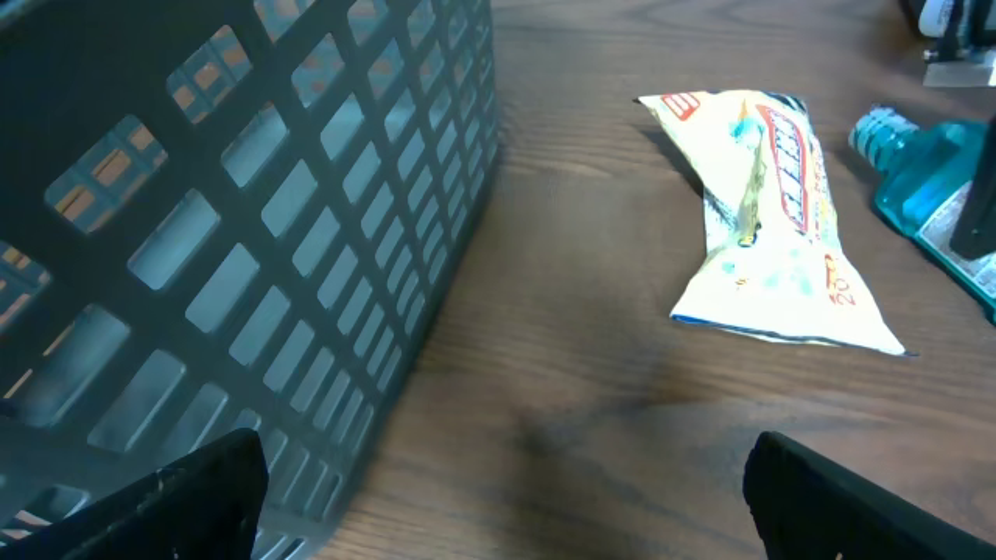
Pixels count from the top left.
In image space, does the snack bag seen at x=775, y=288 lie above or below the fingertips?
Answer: Above.
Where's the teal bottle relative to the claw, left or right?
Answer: Right.
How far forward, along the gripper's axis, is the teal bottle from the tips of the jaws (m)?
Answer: 0.24 m.
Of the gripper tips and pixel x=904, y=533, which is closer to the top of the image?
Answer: The gripper tips.
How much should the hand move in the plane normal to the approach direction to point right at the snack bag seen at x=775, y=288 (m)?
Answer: 0.16 m right; 0.06 m down.
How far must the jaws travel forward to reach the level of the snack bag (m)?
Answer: 0.19 m.
